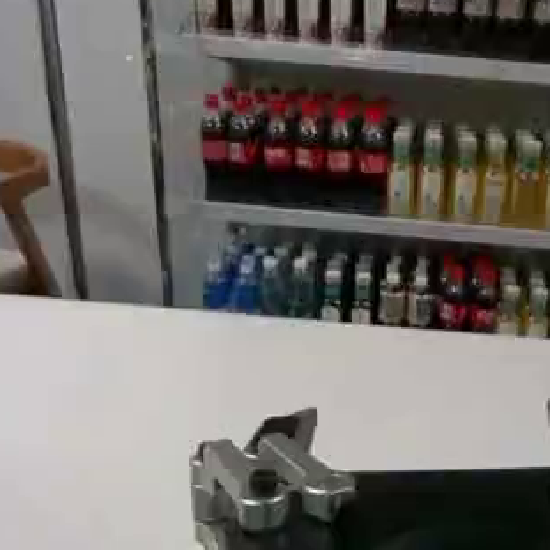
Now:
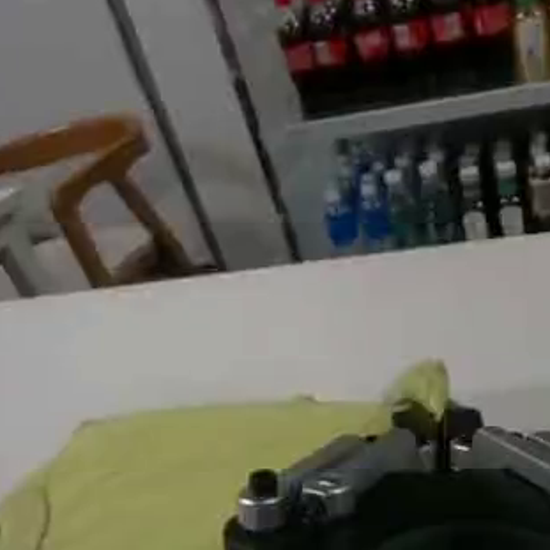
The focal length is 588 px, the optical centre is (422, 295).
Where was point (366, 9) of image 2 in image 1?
[279, 129]
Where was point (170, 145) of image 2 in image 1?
[64, 189]
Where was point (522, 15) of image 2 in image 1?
[396, 166]
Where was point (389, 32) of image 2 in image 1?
[293, 151]
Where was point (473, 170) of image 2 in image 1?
[336, 273]
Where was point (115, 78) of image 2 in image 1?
[30, 112]
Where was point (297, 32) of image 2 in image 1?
[218, 131]
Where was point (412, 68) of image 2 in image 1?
[304, 182]
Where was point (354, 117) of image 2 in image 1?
[248, 208]
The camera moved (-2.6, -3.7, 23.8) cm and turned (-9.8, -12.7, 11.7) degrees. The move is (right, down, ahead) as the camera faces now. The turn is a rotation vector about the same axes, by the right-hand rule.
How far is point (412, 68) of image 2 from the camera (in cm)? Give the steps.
In image 1: (304, 182)
Lens distortion: small
With the camera's turn undone = (304, 182) rotated by (9.8, 12.7, -11.7) degrees = (402, 92)
Parallax in y = 92 - 68 = 24 px
Pixels from centre = 92 - 295 = -203 px
Depth = (focal length * move down - pixels from centre * move ahead) / parallax = (588 * (-3.7) - (-203) * 23.8) / 24 = (-2175.6 - (-4831.4)) / 24 = 2655.8 / 24 = 110.7 cm
